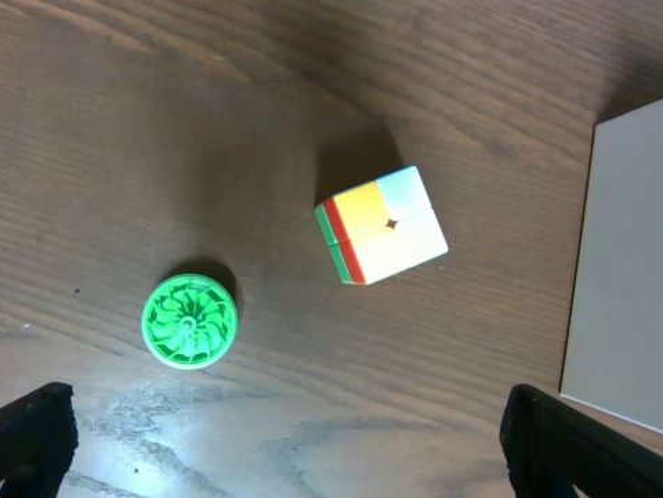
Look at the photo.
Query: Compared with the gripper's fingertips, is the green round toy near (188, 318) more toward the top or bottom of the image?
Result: top
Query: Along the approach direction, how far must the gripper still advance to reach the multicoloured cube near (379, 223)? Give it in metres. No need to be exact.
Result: ~0.14 metres
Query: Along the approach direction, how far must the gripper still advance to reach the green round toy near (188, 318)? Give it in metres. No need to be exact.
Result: ~0.13 metres
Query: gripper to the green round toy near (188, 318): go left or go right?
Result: left
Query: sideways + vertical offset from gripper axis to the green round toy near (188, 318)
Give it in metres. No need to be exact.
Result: 0.05 metres left / 0.07 metres down
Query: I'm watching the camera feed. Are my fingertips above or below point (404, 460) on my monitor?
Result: above
